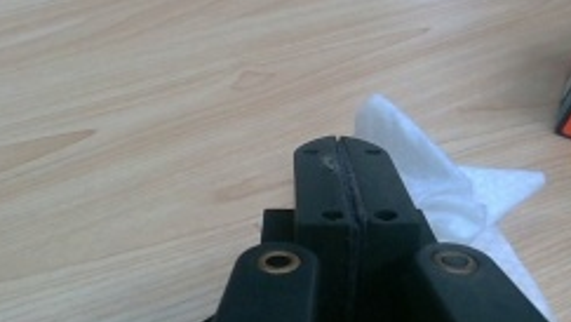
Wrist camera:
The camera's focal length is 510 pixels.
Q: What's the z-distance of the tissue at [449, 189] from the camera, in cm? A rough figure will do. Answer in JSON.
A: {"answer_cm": 17}
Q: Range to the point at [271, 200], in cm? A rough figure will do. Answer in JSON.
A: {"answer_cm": 20}
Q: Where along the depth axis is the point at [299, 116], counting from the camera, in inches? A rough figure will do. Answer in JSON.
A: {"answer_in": 9}
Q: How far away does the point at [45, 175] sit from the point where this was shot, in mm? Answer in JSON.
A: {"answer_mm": 199}
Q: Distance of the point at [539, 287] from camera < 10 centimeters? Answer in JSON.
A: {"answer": false}
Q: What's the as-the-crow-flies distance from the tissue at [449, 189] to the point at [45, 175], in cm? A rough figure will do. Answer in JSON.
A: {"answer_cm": 15}
